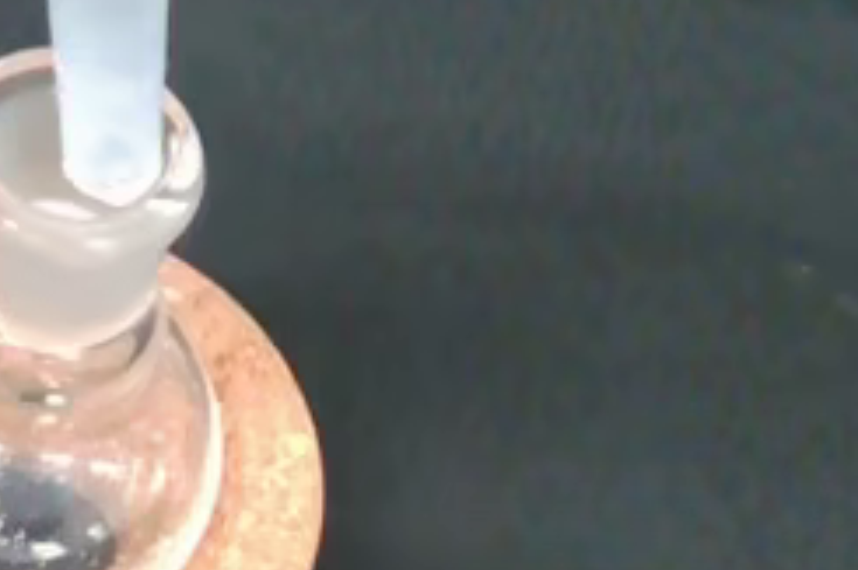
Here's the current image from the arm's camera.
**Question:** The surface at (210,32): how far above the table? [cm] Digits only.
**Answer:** 0.0

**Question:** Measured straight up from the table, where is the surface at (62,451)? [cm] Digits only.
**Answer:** 4.8

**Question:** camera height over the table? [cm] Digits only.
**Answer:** 26.5

